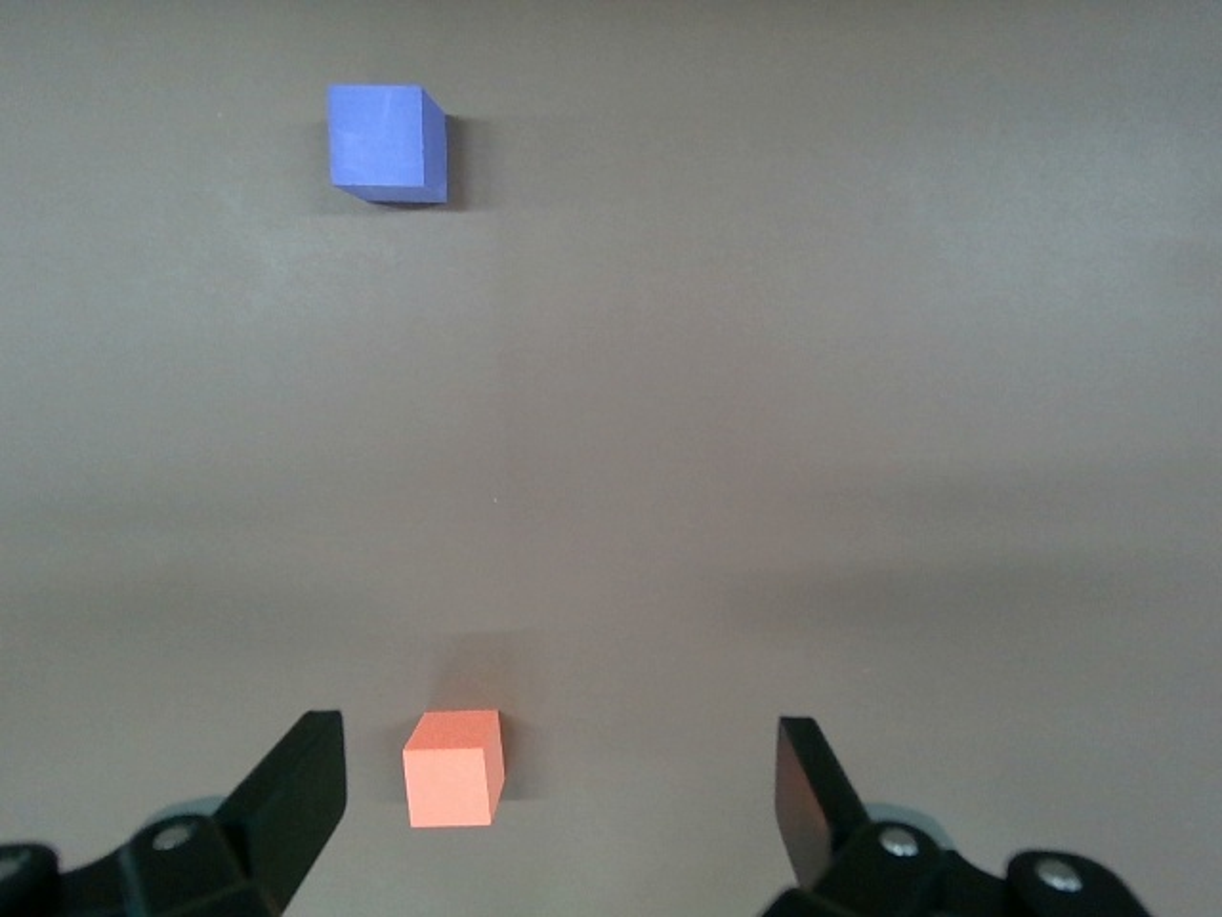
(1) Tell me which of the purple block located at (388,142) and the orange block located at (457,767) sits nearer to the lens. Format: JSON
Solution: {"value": "purple block"}
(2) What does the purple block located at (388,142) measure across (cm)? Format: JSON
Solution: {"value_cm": 7.8}
